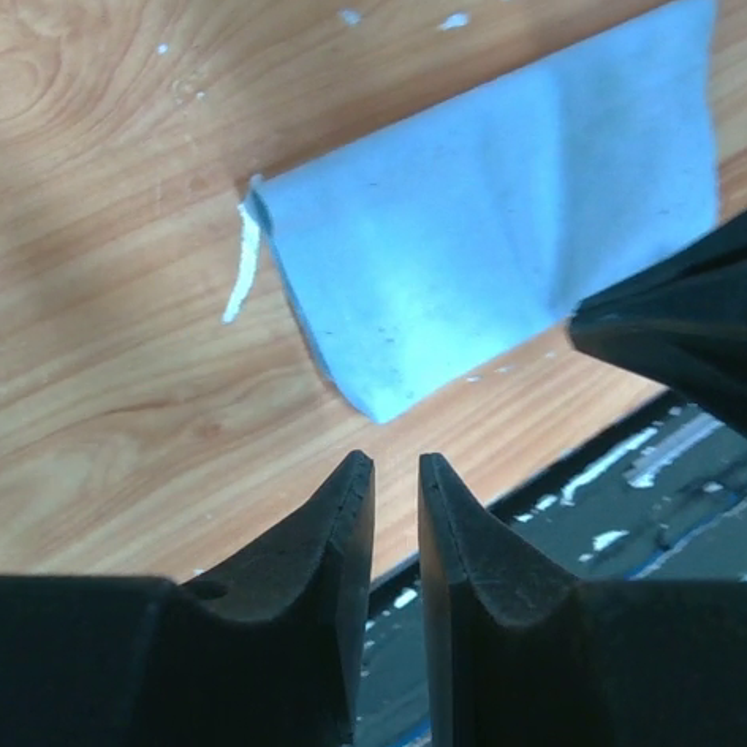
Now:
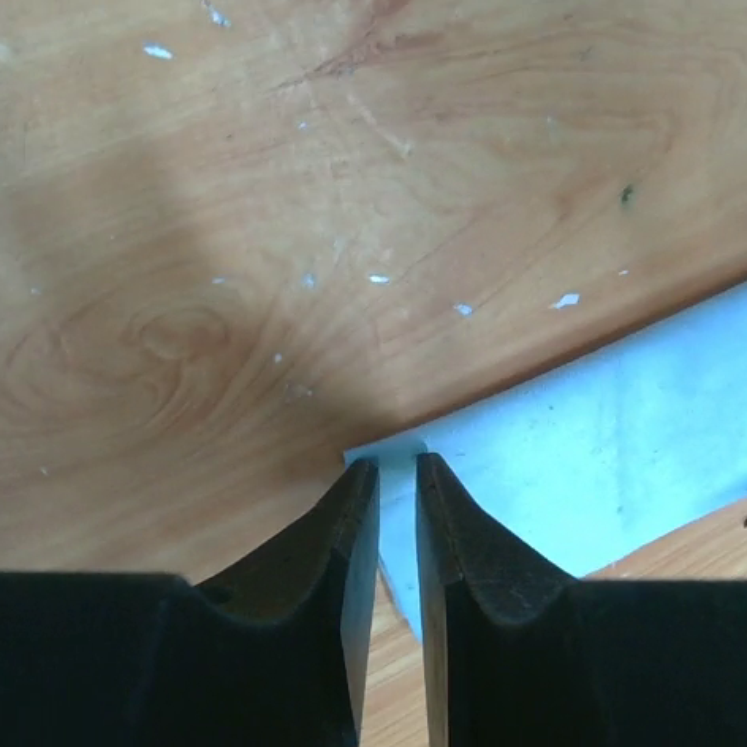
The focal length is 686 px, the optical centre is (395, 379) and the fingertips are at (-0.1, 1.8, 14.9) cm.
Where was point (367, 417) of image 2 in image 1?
[264, 132]
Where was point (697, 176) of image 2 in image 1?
out of view
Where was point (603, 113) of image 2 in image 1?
out of view
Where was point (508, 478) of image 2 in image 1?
[416, 222]
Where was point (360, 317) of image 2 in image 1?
[243, 11]
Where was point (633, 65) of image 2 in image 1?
out of view
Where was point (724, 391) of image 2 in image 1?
[624, 148]
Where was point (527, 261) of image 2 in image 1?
out of view
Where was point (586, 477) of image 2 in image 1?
[497, 228]
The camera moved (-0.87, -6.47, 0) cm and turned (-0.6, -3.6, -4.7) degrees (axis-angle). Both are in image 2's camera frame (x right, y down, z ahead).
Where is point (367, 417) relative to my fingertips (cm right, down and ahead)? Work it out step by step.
Same point in image 1: (264, 132)
Lens distortion: small
Corrected for the turn = (264, 132) rotated by (0.6, 3.6, 4.7) degrees = (329, 118)
Disparity in y = 118 - 417 = -299 px
Pixels from centre = 118 - 379 = -261 px
Depth = (focal length · move down - pixels from centre · move ahead) / disparity = (686 · (-6.47) - (-261) · 0) / (-299) = (-4438.42 - 0) / (-299) = -4438.42 / (-299) = 14.8 cm
Right of the camera = (x - centre x) · depth / focal length = (367 - 395) · 14.8 / 686 = -0.6 cm
Down from the camera = (y - centre y) · depth / focal length = (417 - 379) · 14.8 / 686 = 0.8 cm
From the fingertips = (right, down, depth) - fingertips = (-0.6, 0.8, 14.8) - (-0.1, 1.8, 14.9) = (-0.5, -1.0, -0.1) cm
If I closed now, would that point be between the fingertips? maybe
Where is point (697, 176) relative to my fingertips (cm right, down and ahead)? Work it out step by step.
Same point in image 1: out of view, so can't triangulate
Depth by eye ≈ 15.4 cm
Right of the camera = (x - centre x) · depth / focal length = (697 - 395) · 15.4 / 686 = 6.8 cm
Down from the camera = (y - centre y) · depth / focal length = (176 - 379) · 15.4 / 686 = -4.6 cm
From the fingertips = (right, down, depth) - fingertips = (6.8, -4.6, 15.4) - (-0.1, 1.8, 14.9) = (6.9, -6.4, 0.5) cm
If I closed now, would that point be between the fingertips? no
